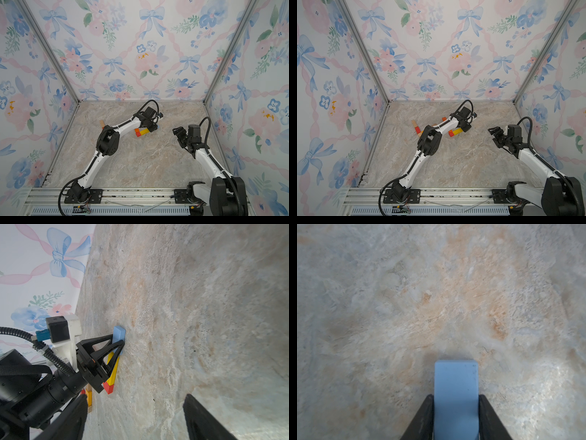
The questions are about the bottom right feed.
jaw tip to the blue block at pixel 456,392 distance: 0.013 m
